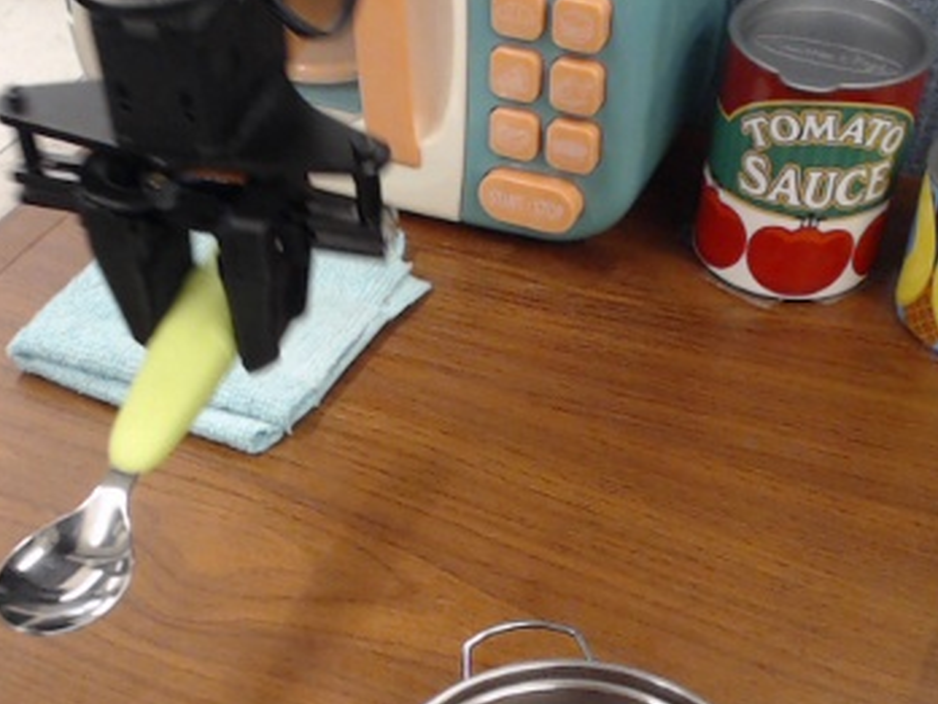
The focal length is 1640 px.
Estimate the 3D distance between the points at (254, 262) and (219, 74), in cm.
4.8
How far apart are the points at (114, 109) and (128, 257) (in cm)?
4.3
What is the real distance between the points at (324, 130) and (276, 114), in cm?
1.4
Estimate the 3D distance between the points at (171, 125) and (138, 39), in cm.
2.3
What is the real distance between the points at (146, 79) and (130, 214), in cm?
4.2
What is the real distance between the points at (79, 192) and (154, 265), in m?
0.03
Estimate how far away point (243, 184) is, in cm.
40.8
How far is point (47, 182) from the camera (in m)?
0.42
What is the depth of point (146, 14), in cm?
34.9
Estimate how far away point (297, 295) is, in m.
0.44
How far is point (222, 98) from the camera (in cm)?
37.7
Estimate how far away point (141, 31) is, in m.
0.36
